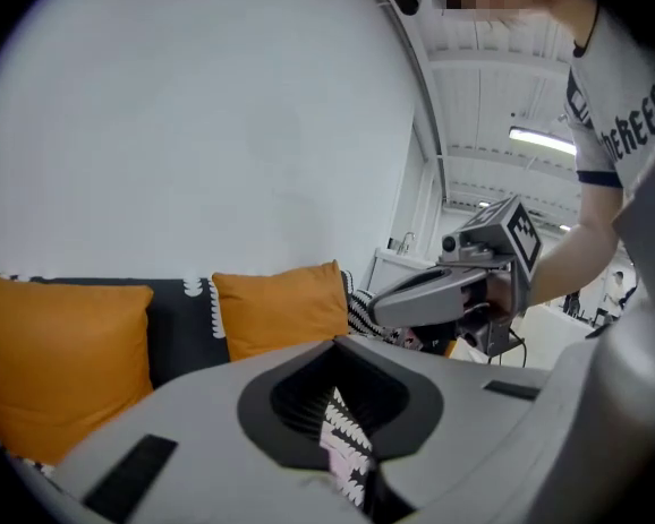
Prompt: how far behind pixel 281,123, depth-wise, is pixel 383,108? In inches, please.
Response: Roughly 19.8 inches.

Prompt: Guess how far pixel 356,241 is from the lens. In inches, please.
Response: Roughly 40.6 inches.

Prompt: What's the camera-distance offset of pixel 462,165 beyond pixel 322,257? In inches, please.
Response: Roughly 75.3 inches.

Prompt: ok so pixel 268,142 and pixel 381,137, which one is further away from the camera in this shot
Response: Pixel 381,137.

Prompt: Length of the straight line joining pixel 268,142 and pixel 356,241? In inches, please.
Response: Roughly 28.4 inches.

